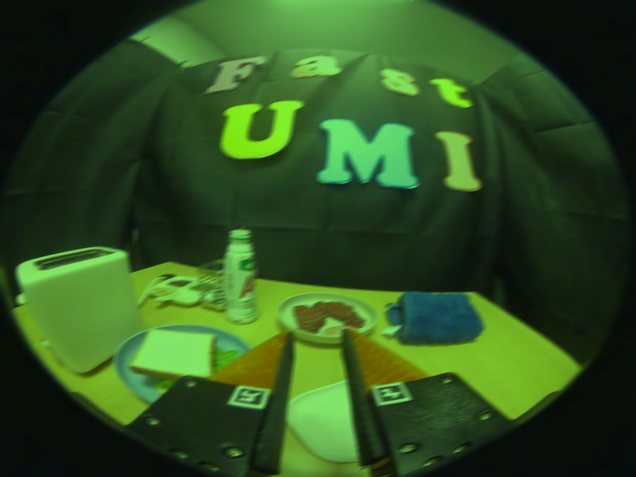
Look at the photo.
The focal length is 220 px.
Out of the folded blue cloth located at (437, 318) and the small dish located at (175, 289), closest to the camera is the folded blue cloth.
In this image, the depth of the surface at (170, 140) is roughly sixty-nine centimetres.
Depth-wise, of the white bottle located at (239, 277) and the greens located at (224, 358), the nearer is the greens.
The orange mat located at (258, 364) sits nine centimetres from the camera.
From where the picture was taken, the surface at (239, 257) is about thirty-seven centimetres away.
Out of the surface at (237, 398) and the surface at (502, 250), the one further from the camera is the surface at (502, 250).
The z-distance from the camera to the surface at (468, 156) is sixty-five centimetres.
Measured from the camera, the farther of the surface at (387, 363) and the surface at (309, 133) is the surface at (309, 133).
